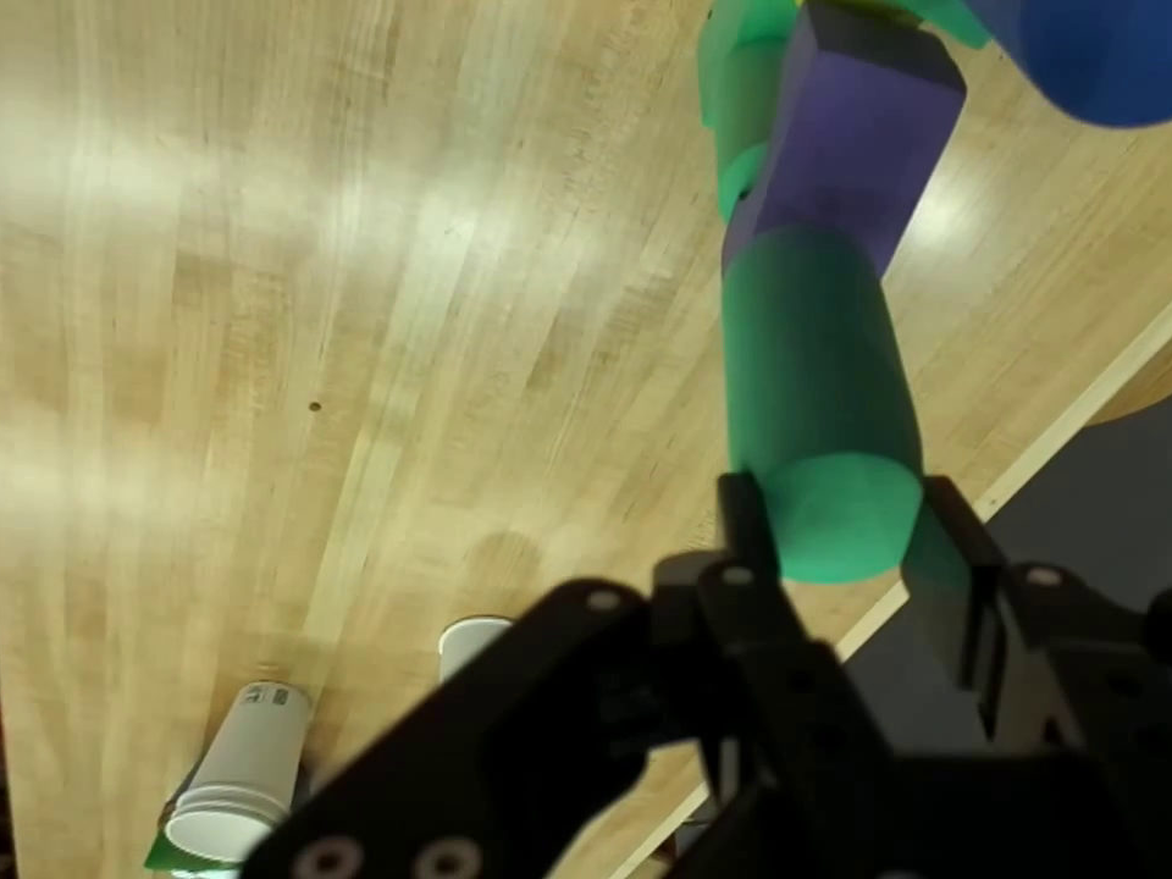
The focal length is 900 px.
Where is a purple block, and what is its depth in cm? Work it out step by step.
Location: (871, 95)
Opposite edges: (771, 133), (926, 184)
Apparent span = sqrt((926 - 771)**2 + (184 - 133)**2) = 163 px
Physical span ~ 4.0 cm
Distance from the camera = focal length * physical span / apparent span = 900 * 4.0 / 163 = 22.1 cm
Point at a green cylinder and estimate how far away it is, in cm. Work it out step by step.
Location: (822, 419)
Opposite edges: (727, 422), (907, 386)
Apparent span = sqrt((907 - 727)**2 + (422 - 386)**2) = 184 px
Physical span ~ 3.5 cm
Distance from the camera = focal length * physical span / apparent span = 900 * 3.5 / 184 = 17.1 cm
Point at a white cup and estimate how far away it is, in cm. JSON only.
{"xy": [231, 807], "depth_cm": 62.7}
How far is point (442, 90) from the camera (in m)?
0.396
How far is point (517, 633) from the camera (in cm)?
11.1
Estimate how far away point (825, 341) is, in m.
0.174
